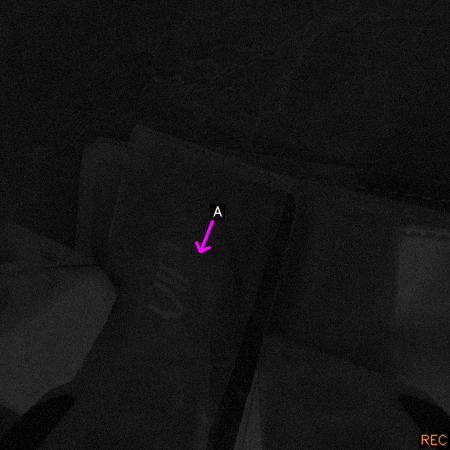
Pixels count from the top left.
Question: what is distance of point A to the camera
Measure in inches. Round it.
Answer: Looks like 4 inches.

